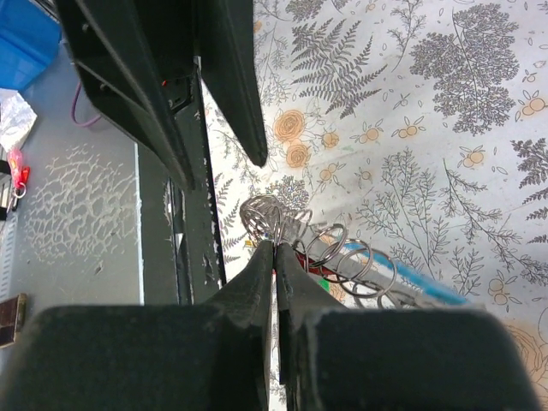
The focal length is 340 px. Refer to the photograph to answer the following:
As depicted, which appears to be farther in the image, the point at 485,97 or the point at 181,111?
the point at 181,111

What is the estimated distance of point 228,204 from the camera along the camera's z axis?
0.40 m

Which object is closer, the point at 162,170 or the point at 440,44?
the point at 440,44

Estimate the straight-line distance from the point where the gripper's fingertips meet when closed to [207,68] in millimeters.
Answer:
102

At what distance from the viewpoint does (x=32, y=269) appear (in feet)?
1.87

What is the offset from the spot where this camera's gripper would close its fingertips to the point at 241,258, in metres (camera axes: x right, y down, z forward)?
(-0.038, 0.035, 0.221)

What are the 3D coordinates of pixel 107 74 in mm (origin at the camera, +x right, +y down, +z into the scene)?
(-77, -62, 151)

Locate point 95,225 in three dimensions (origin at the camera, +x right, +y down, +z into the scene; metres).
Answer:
(-0.280, 0.025, 0.513)

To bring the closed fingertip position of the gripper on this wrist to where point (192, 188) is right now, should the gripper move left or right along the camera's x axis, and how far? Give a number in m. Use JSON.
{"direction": "left", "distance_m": 0.037}

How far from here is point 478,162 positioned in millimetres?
279

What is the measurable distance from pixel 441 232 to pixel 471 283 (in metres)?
0.05

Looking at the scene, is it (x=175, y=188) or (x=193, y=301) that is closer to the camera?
(x=193, y=301)

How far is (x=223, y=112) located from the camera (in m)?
0.17

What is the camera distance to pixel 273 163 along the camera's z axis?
0.38m

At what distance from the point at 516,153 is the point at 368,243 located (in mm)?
139

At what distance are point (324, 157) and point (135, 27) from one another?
248mm

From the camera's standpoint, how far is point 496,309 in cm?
24.8

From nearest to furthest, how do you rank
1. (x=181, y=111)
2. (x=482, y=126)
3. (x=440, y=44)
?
1. (x=482, y=126)
2. (x=440, y=44)
3. (x=181, y=111)

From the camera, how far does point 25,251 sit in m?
0.60

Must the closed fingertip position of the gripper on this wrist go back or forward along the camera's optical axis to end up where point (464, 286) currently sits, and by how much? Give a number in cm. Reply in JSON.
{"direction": "forward", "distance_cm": 11.2}

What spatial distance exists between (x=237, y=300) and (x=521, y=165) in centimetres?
27.8

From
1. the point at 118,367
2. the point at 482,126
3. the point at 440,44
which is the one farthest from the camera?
the point at 440,44

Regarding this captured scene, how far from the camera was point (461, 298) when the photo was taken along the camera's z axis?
260 mm

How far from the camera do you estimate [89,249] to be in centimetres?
50.5

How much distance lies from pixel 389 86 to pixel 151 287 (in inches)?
14.20

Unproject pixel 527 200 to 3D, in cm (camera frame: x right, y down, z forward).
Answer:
(19.3, -0.7, 25.5)
